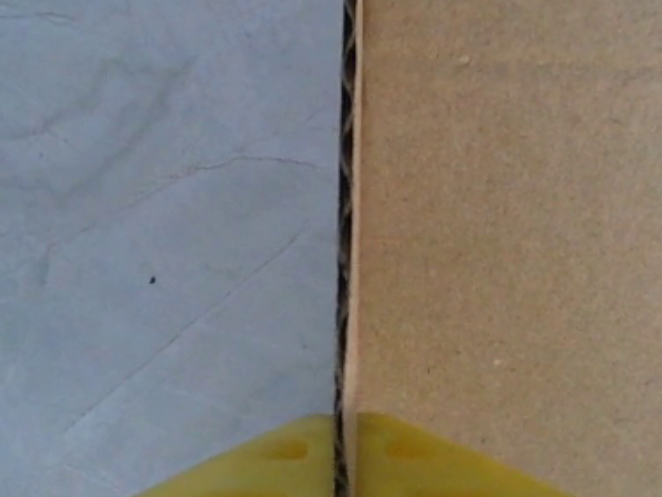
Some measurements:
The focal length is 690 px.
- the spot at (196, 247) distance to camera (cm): 22.0
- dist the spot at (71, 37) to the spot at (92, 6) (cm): 1.3
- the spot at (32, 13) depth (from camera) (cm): 23.8
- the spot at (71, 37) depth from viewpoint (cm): 23.4
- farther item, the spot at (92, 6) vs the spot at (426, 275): spot at (92, 6)
